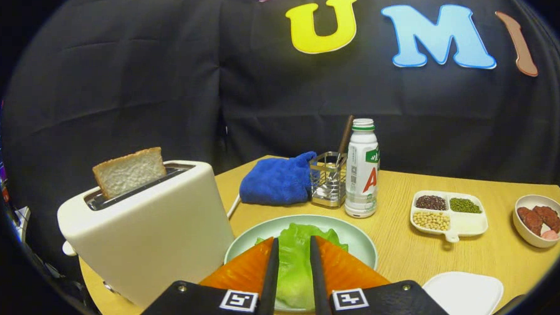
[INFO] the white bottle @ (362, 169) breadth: 60 millimeters
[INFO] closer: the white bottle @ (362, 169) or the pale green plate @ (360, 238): The pale green plate
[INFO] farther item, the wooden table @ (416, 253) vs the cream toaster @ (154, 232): The wooden table
